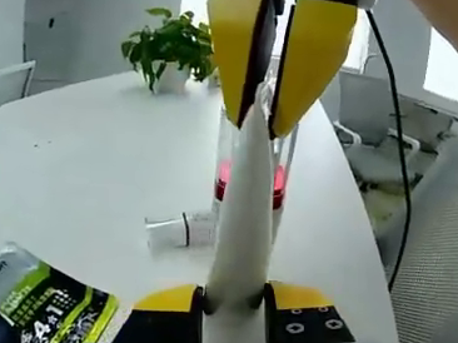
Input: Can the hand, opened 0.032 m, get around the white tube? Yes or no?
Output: Yes.
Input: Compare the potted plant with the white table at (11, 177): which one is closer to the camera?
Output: The white table.
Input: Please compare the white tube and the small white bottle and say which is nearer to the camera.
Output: The white tube.
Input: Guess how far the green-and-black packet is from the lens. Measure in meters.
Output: 0.149 m.
